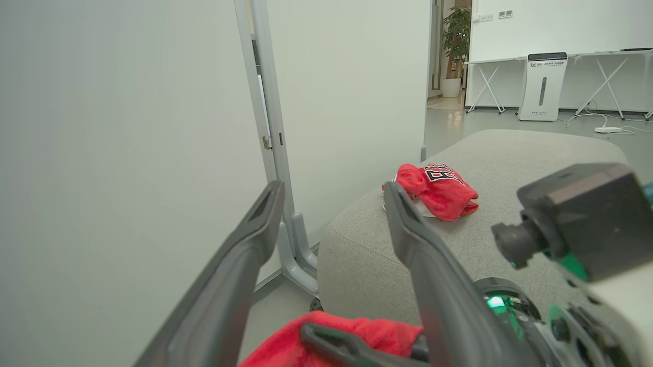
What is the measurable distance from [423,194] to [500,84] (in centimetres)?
369.0

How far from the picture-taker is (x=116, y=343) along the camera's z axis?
49.1cm

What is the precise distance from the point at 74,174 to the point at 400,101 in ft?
3.597

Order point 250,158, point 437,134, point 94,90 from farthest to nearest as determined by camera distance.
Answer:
1. point 437,134
2. point 250,158
3. point 94,90

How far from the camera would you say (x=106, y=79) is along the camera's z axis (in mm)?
412

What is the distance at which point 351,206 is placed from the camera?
1.969ft

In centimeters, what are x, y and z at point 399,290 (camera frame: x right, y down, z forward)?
(11.7, 18.8, 40.3)

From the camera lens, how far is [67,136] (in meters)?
0.389

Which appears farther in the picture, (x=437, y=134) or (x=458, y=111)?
(x=458, y=111)

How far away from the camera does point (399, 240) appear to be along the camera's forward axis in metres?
0.087

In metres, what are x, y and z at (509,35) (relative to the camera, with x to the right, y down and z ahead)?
(2.274, -1.744, 3.023)

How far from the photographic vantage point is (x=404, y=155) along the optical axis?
1260 millimetres

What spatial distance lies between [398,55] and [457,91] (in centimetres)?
409.5

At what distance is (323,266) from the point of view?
0.544 m

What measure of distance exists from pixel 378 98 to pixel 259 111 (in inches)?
21.36

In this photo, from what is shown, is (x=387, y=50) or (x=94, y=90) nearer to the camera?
(x=94, y=90)

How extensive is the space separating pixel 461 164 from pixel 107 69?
0.827 meters

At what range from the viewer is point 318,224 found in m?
0.883

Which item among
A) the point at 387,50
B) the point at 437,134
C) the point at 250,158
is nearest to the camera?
the point at 250,158

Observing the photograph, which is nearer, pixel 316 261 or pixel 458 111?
pixel 316 261

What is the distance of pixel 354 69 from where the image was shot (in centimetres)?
87.0

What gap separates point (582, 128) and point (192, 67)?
348.9cm

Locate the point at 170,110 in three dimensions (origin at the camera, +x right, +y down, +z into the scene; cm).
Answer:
(-31.3, -12.9, 49.4)
